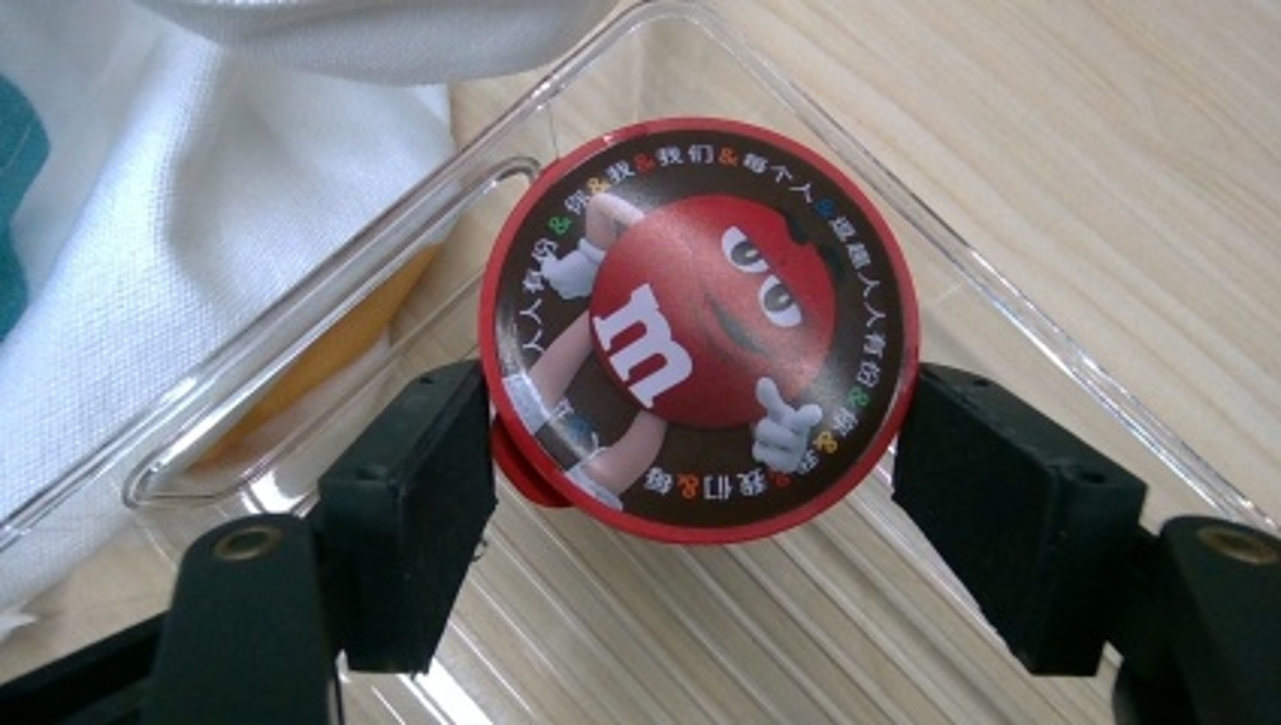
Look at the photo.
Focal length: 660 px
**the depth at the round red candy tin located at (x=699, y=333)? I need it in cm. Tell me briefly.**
The depth of the round red candy tin located at (x=699, y=333) is 8.3 centimeters.

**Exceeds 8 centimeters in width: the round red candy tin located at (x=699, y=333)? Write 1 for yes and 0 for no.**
0

